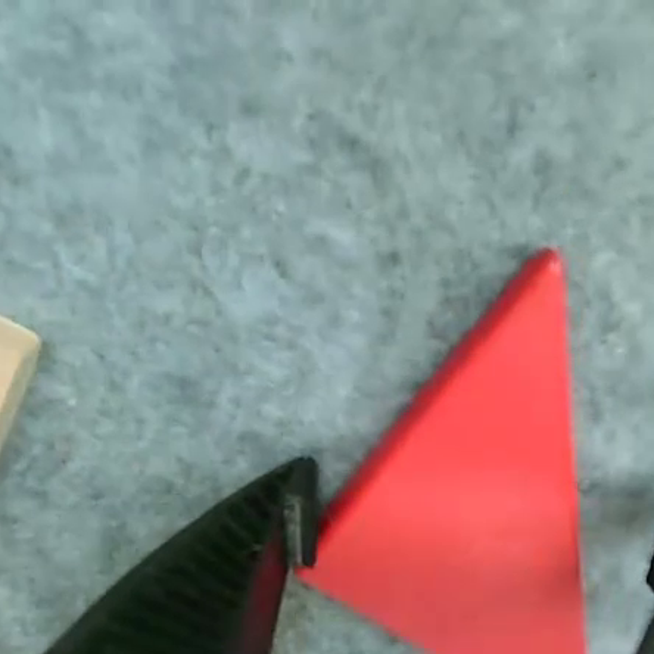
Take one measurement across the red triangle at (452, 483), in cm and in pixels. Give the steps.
Physical span ≈ 3.8 cm
Endpoints: (345, 489), (573, 478)
Span in the image = √((573 - 345)² + (489 - 478)²) = 228 px
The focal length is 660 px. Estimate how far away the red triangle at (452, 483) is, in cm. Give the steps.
Depth = focal length · physical span / span in the image = 660 · 3.8 / 228 = 11.0 cm
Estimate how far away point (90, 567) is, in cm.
12.4
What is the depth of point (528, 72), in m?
0.10
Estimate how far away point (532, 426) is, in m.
0.11
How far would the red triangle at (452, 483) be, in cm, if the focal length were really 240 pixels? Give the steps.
Depth = focal length · physical span / span in the image = 240 · 3.8 / 228 = 4.0 cm
